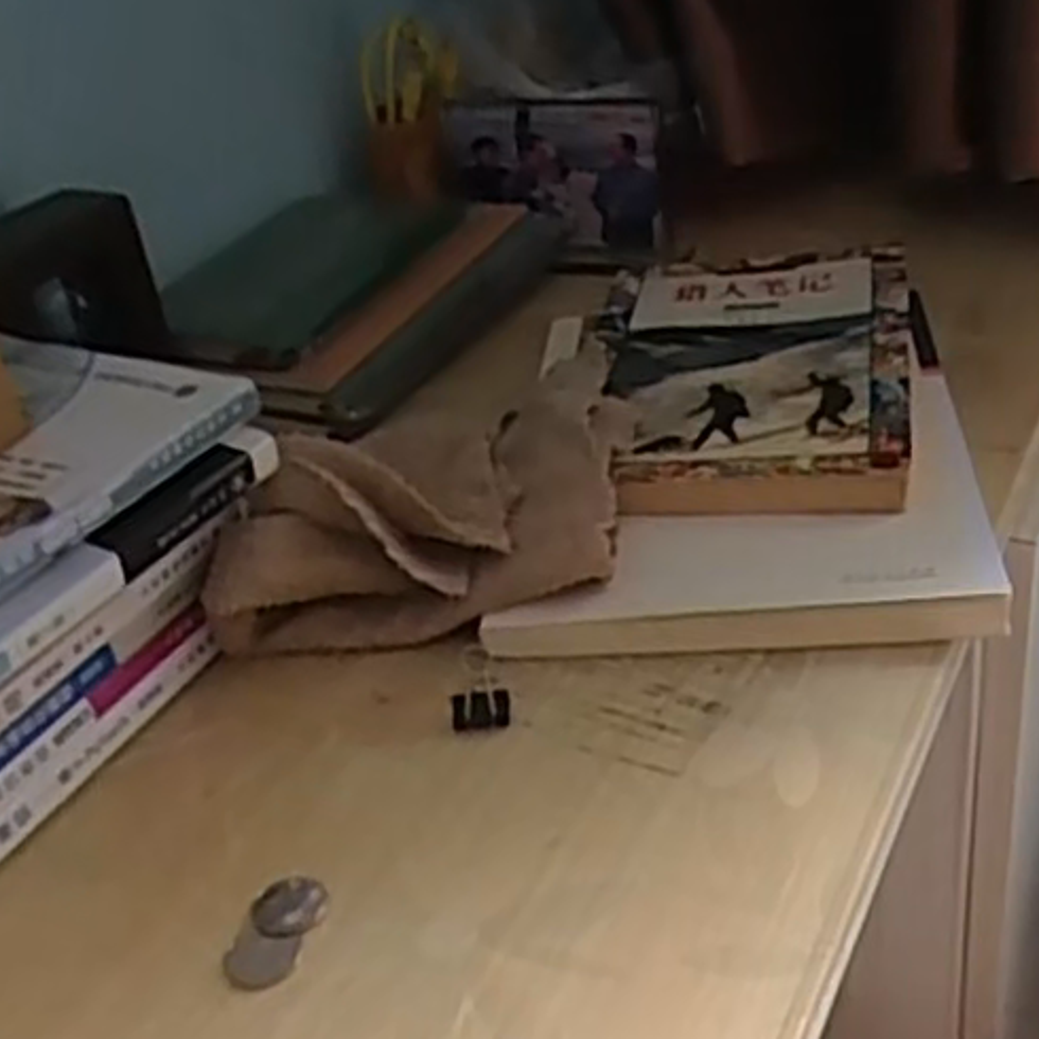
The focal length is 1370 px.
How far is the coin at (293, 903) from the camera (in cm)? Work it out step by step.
Edges: (249, 906), (325, 906)
Actual size: about 2.2 cm
Size in pixels = 325 - 249 = 76 px
Depth = focal length * actual size / size in pixels = 1370 * 2.2 / 76 = 39.7 cm
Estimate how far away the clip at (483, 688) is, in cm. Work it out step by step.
Edges: (478, 648), (478, 731)
Actual size: about 2.9 cm
Size in pixels = 731 - 648 = 83 px
Depth = focal length * actual size / size in pixels = 1370 * 2.9 / 83 = 47.9 cm
